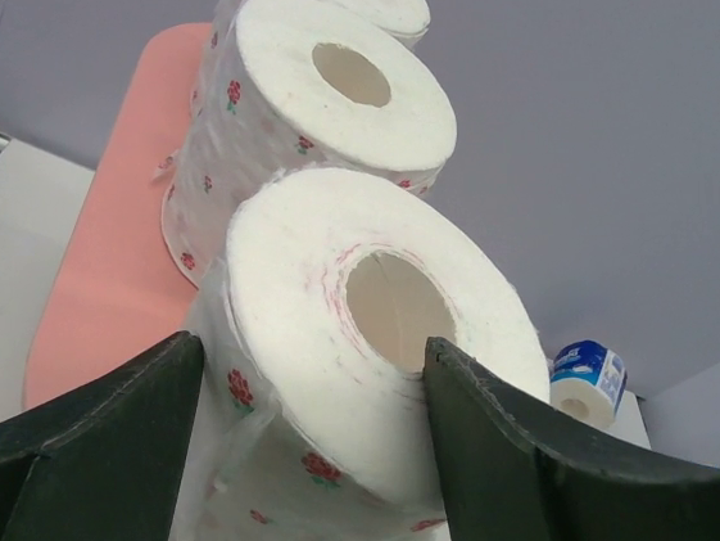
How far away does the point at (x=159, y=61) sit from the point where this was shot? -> About 36 centimeters.
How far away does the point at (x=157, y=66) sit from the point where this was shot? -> About 36 centimeters.
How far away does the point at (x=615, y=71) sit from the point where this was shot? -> About 62 centimeters.
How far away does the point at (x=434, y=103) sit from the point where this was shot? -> About 25 centimeters.
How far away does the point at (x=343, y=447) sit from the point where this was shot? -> About 12 centimeters.
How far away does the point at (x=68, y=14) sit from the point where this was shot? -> About 59 centimeters.
